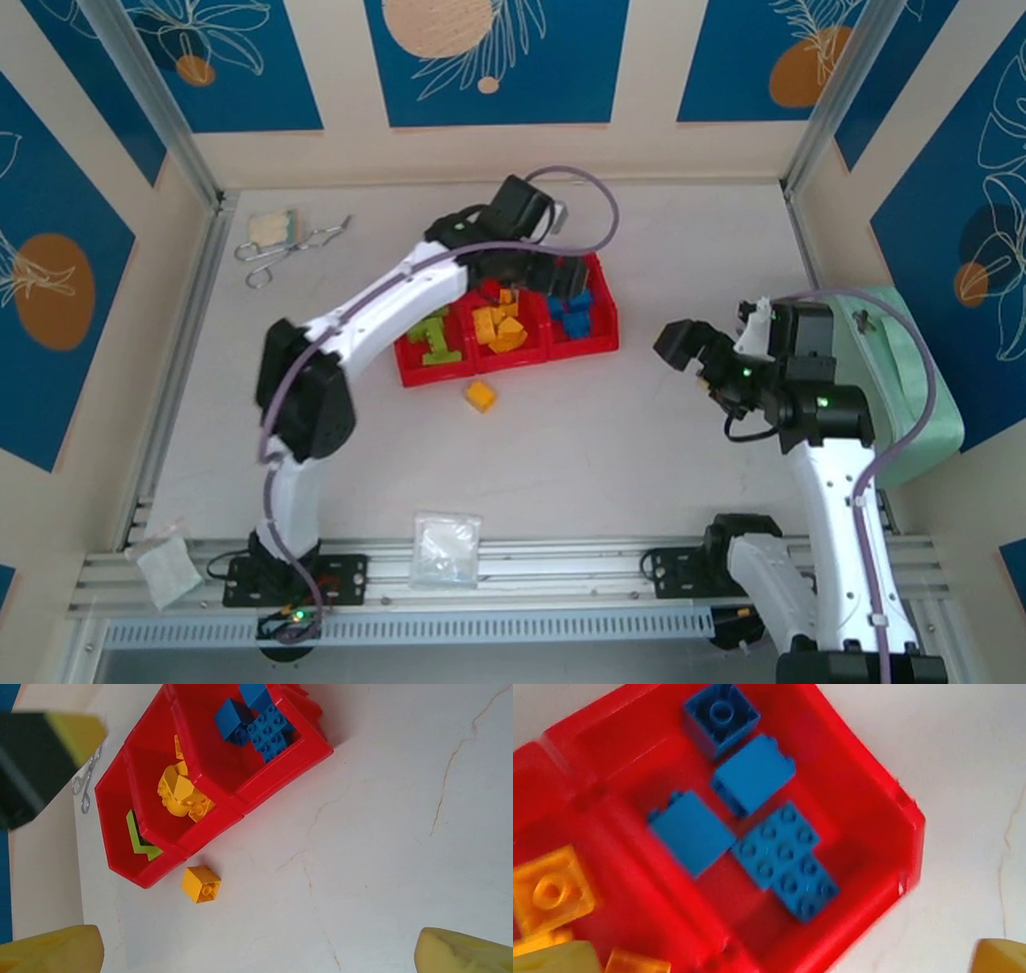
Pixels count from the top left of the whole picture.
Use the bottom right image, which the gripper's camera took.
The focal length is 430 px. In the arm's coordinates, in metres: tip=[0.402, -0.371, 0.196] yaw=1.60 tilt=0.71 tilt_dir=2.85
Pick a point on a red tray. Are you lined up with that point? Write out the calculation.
Red tray: at (863, 914)
Spot straight below the gripper: (725, 932)
Error right in the image ≈ 0.083 m
Error up in the image ≈ 0.006 m
Image right, in the arm's axes = (cos(yaw), sin(yaw)) = (cos(1.60), sin(1.60)) = (-0.029, 1.000)
Image up, in the arm's axes = (-sin(yaw), cos(yaw)) = (-1.000, -0.029)
Move = error right × image right + error up × image up = 0.083 × (-0.029, 1.000) + 0.006 × (-1.000, -0.029) = (-0.008, 0.083) m
Goal = tip + move = (0.402, -0.371) + (-0.008, 0.083) = (0.394, -0.288) m
Length of the move = √((-0.008)² + 0.083²) = 0.083 m
Lined up (within 0.02 m)? 0.083 ≥ 0.02, so no
